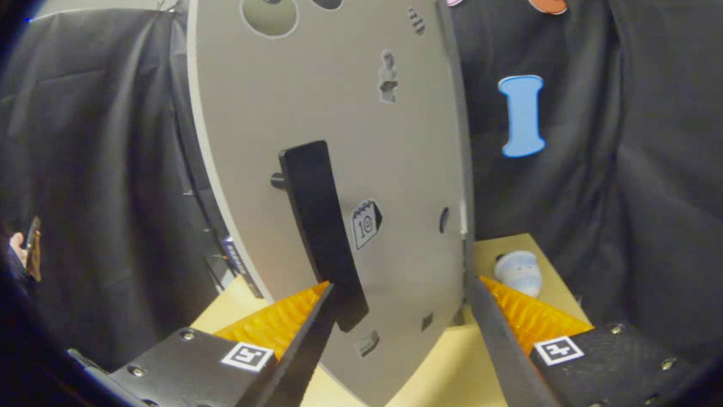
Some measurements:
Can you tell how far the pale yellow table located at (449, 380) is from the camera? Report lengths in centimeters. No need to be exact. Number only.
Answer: 46
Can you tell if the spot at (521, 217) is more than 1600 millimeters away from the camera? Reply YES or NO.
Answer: NO
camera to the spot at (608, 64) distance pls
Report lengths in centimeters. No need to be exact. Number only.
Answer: 54
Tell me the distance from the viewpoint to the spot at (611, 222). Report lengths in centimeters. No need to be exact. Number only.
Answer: 78
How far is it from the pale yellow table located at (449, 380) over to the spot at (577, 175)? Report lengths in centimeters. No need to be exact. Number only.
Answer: 86
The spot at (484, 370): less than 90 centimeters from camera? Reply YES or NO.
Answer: YES
